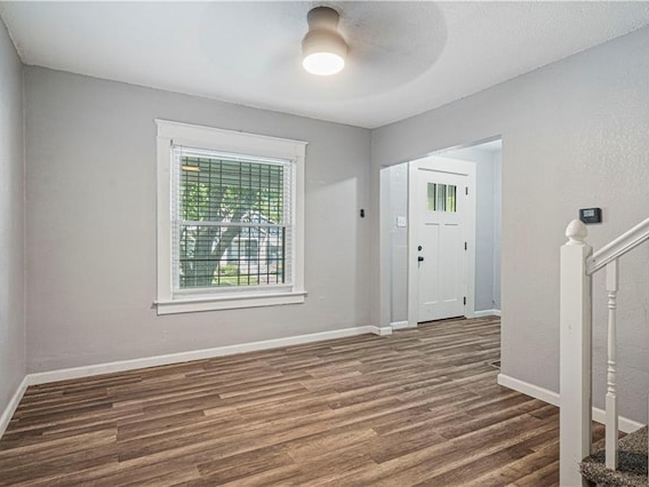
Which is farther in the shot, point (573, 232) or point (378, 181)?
point (378, 181)

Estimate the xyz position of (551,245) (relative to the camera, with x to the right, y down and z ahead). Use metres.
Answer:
(1.74, 0.01, 2.99)

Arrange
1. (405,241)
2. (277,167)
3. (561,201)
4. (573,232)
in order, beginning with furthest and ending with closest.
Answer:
(405,241)
(277,167)
(561,201)
(573,232)

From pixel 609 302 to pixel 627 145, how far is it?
1.43 metres

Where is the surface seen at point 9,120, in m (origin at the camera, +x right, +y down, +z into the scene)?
(-2.21, -0.86, 2.85)

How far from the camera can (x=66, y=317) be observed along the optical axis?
3.45m

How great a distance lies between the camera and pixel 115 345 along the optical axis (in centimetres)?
365

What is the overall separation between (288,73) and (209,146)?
1.18 metres

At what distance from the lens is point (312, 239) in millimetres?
4673

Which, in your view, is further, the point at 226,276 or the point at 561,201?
the point at 226,276

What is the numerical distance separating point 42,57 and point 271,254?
2.62m

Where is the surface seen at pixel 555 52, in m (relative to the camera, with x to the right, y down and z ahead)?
(1.68, -1.39, 2.84)

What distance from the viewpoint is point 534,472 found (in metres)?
2.06

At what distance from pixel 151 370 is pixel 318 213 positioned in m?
2.39

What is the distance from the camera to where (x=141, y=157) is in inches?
147

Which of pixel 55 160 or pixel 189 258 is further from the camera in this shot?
pixel 189 258

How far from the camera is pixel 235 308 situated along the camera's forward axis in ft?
13.8

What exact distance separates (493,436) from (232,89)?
355cm

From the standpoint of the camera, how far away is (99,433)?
8.25 feet

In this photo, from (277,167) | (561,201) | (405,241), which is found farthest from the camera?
(405,241)

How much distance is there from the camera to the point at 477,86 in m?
3.48

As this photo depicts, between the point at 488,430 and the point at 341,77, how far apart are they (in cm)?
292

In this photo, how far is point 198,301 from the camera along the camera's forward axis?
3.98 m
